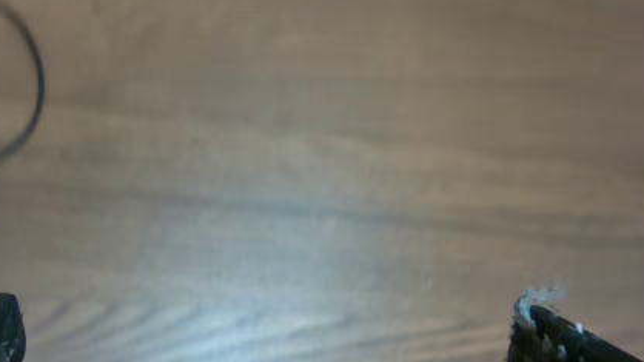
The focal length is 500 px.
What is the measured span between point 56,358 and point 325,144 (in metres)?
0.28

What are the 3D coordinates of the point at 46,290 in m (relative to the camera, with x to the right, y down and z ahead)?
(-0.197, 0.079, 0.346)

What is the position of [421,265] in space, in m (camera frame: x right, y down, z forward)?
(0.085, 0.073, 0.450)

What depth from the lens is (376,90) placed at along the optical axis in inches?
20.46

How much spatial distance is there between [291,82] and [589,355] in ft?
1.43

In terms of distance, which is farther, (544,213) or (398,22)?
(398,22)

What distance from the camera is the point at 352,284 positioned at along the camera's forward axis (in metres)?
0.42

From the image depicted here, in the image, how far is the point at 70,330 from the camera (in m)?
0.34

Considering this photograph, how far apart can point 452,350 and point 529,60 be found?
1.198 feet

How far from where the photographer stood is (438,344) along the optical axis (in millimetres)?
425

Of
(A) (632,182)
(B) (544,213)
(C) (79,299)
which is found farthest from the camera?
(A) (632,182)

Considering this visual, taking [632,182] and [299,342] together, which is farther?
[632,182]

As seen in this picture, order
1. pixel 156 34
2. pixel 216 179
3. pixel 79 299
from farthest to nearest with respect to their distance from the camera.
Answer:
1. pixel 156 34
2. pixel 216 179
3. pixel 79 299

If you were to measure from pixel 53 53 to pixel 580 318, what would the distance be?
1.740 feet

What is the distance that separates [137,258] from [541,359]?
0.34 metres

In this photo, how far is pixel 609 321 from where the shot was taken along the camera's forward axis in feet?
1.59

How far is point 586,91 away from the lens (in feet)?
2.03

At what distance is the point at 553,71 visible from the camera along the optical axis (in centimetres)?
61.6

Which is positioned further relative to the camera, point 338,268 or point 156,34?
point 156,34

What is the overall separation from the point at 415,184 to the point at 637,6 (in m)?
0.50

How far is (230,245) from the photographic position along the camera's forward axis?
40.3 cm

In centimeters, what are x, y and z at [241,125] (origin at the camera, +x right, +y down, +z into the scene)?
(-7.5, -5.1, 45.2)

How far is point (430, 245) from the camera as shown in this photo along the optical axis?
46.1cm
